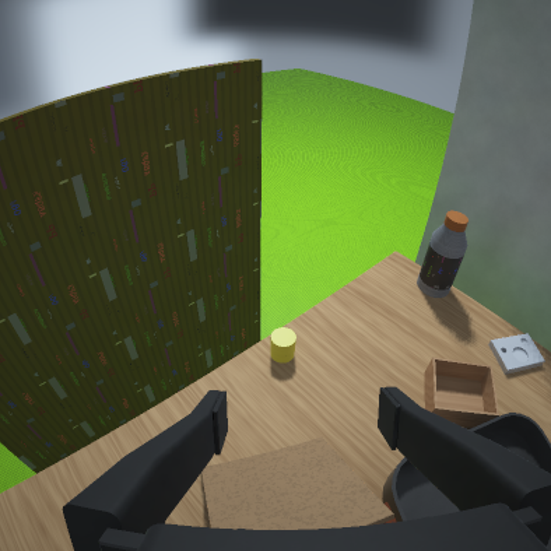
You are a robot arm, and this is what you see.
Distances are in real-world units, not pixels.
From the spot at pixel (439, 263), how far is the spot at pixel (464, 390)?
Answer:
About 17 cm.
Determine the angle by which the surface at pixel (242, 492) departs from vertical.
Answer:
About 51 degrees.
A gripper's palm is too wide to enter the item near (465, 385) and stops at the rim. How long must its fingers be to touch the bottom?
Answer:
About 3 cm.
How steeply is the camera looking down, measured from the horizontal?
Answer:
About 41 degrees.
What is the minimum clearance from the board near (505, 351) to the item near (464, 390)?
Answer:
About 4 cm.
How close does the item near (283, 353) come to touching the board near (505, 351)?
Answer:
About 25 cm.
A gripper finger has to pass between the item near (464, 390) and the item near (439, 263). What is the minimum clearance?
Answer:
About 13 cm.
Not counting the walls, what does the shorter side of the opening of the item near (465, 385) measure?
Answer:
About 6 cm.
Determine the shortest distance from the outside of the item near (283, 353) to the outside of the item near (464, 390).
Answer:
About 15 cm.
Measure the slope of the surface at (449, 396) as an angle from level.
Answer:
About 0 degrees.
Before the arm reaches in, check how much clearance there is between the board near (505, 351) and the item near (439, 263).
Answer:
About 10 cm.
